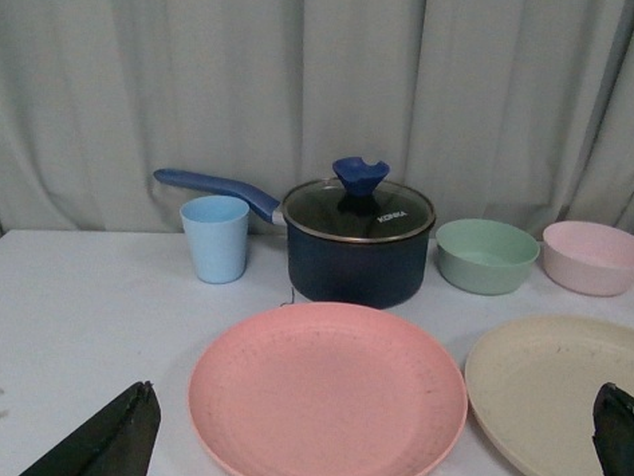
depth to the beige plate at (558, 401) ... 44.7 centimeters.
sensor-to-pink plate at (327, 398) distance ... 45.2 centimeters.
the point at (457, 313) observed depth ... 58.0 centimeters.
depth of the point at (548, 338) ... 51.1 centimeters.
closest between the point at (307, 327) and the point at (26, 208) ... The point at (307, 327).
the point at (445, 419) z-depth ... 41.2 centimeters.
the point at (15, 268) depth from viewpoint ... 63.9 centimeters.
the point at (500, 126) range from camera ... 62.9 centimeters.
